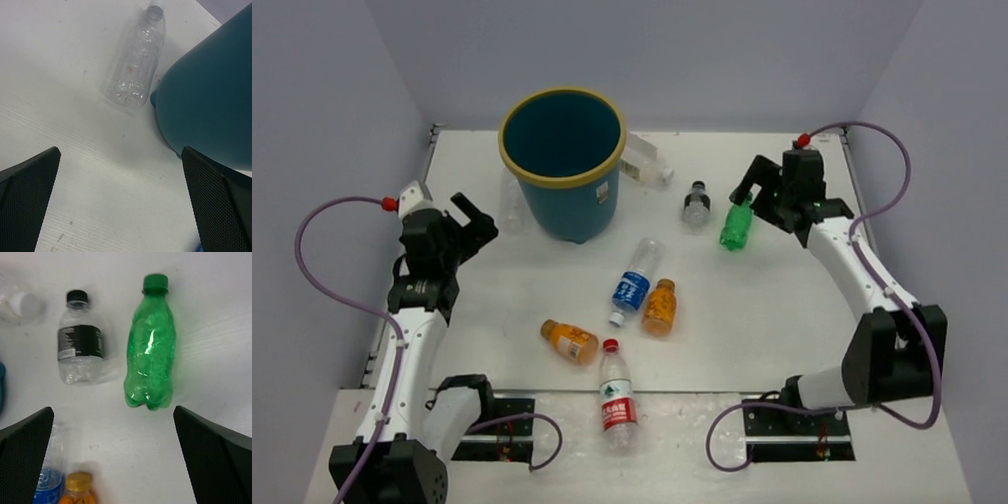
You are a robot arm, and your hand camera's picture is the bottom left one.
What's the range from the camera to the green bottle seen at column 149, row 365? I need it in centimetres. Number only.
23.6
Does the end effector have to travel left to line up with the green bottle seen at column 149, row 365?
No.
